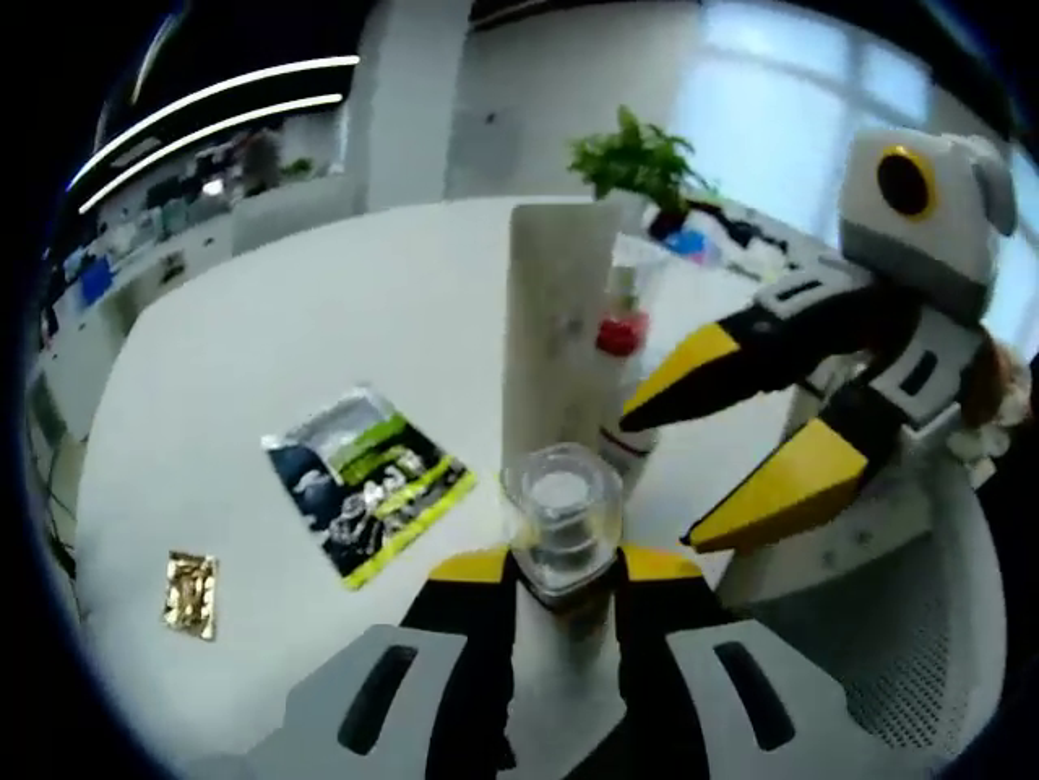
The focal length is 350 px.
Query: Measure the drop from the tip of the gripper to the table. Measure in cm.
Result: Approx. 8 cm.
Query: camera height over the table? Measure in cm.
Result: Approx. 20 cm.
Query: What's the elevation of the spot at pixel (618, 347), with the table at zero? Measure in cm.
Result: Approx. 12 cm.
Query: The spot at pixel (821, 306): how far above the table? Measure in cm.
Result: Approx. 18 cm.
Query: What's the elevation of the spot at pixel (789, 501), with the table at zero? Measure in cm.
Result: Approx. 15 cm.
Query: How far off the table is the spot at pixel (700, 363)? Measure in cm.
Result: Approx. 15 cm.
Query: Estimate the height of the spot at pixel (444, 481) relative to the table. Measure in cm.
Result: Approx. 0 cm.
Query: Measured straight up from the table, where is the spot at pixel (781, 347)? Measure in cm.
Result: Approx. 16 cm.
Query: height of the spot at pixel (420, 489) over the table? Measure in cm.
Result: Approx. 0 cm.
